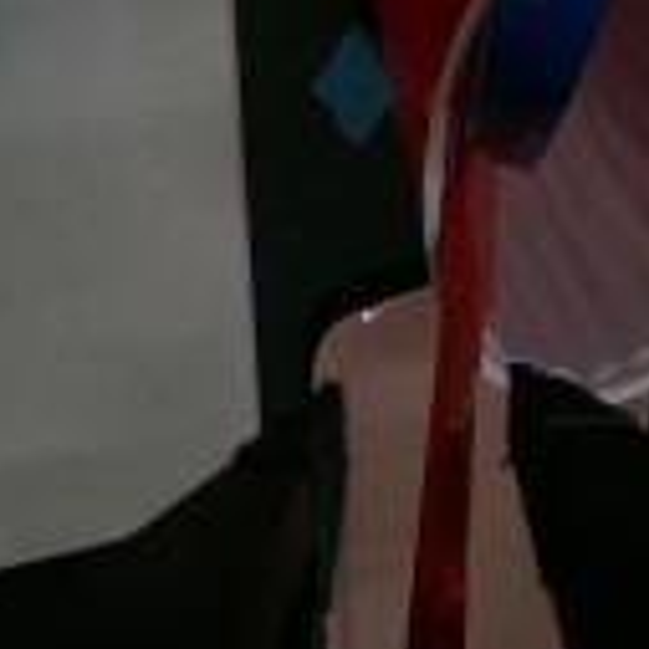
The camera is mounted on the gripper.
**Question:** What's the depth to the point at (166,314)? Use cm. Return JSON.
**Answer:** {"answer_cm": 29.1}

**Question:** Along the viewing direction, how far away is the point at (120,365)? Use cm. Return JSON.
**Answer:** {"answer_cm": 29.5}

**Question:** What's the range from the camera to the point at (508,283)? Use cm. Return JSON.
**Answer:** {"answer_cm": 21.6}

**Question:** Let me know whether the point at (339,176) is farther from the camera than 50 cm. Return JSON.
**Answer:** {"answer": false}

